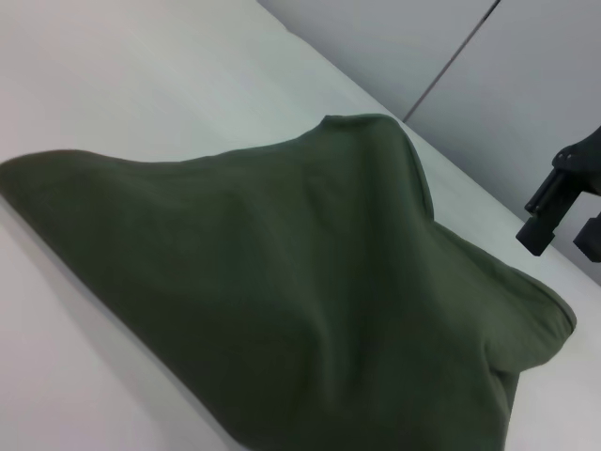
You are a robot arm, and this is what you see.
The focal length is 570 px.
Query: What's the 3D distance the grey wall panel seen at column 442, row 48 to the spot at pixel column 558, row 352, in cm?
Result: 44.5 centimeters
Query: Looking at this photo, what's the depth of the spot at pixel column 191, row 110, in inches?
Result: 15.4 inches
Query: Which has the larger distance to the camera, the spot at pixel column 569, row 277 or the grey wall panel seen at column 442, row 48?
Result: the grey wall panel seen at column 442, row 48
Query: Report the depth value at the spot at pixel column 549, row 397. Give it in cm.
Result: 37.0 centimeters
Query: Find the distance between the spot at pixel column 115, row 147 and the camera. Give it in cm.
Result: 29.8 centimeters
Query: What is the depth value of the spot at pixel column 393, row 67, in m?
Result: 0.772 meters
